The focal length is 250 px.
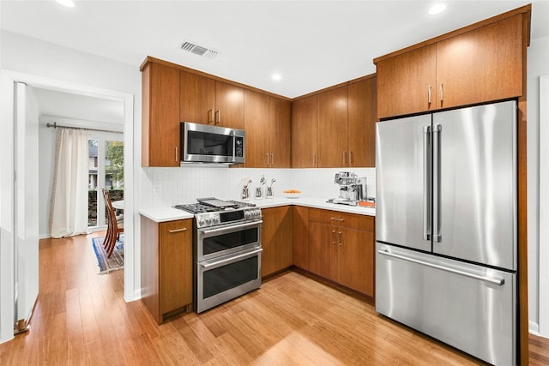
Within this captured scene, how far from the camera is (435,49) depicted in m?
2.00

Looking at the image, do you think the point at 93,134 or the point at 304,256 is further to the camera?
the point at 93,134

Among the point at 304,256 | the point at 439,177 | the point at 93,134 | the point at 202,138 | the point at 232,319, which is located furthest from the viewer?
the point at 93,134

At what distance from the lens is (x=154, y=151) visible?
250cm

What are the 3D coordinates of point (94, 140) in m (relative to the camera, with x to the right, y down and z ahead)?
(-3.98, -0.95, 5.63)

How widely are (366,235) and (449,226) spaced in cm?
77

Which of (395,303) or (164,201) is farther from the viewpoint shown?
(164,201)

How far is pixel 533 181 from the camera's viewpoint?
82.9 inches

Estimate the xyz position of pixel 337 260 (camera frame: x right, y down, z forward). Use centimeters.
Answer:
(70, 86, 282)

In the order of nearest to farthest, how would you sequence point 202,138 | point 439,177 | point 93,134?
point 439,177
point 202,138
point 93,134

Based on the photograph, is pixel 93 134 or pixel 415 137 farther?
pixel 93 134

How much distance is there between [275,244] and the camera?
124 inches

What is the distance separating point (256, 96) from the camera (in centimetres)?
339

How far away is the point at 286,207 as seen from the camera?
327 cm

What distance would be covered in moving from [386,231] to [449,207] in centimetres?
54

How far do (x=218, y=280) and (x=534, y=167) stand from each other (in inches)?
116

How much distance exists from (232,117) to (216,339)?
2308 mm

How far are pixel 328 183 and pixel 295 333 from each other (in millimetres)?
2099

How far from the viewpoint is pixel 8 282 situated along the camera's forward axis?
6.53ft

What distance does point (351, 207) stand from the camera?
2.72 metres

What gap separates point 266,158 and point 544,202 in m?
2.79

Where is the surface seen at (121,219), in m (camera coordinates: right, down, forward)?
(-2.59, 0.61, 4.30)

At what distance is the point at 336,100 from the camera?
325 centimetres
